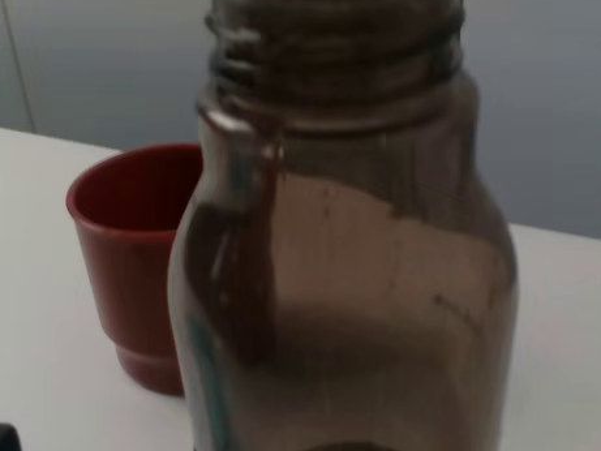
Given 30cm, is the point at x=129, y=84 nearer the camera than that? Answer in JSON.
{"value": false}
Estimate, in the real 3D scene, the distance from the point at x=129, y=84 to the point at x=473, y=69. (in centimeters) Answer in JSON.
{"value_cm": 30.7}
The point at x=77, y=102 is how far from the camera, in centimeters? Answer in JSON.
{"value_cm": 73.3}
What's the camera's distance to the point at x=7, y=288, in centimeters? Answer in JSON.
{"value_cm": 43.4}
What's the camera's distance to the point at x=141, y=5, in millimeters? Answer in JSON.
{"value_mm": 643}
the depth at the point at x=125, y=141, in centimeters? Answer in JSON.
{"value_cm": 73.3}
